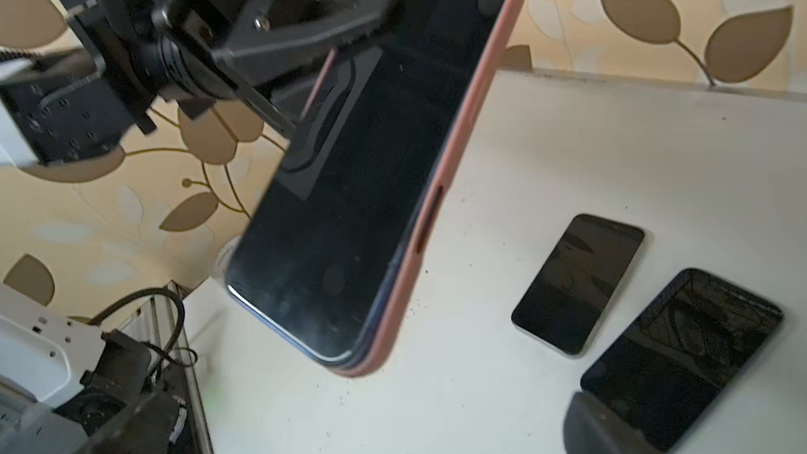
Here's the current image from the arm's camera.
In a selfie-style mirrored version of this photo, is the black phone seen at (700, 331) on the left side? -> yes
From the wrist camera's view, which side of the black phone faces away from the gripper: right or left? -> right
